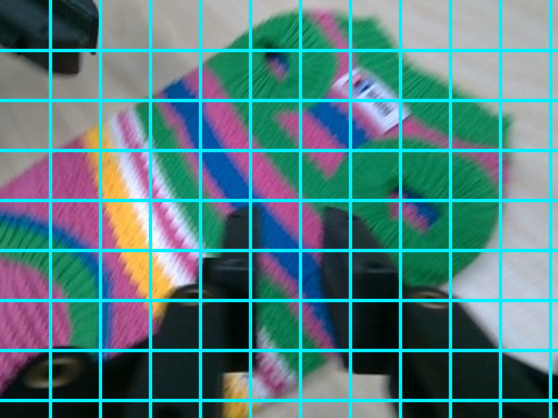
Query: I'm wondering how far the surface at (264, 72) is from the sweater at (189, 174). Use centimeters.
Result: 7.1
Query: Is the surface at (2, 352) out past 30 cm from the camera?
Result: no
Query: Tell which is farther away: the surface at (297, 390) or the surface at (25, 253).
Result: surface at (25, 253)
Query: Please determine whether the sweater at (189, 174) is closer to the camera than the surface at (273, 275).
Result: no
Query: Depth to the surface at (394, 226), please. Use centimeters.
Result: 16.6
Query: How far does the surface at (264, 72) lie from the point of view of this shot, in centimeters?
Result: 20.8
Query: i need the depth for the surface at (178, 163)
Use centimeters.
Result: 19.5
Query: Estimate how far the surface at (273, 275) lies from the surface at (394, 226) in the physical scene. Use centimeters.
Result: 5.6
